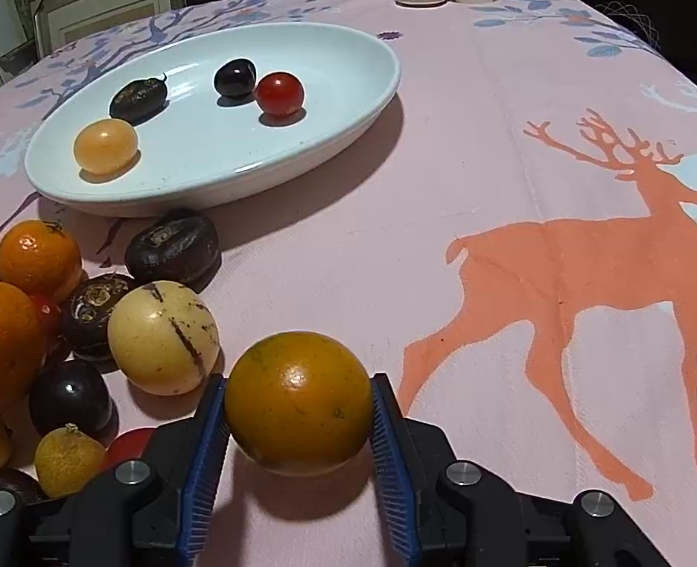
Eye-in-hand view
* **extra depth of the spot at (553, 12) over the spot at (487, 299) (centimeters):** 25.7
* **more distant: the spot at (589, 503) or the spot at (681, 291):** spot at (681, 291)
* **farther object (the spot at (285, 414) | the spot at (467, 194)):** spot at (467, 194)
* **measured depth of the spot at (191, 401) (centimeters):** 15.4
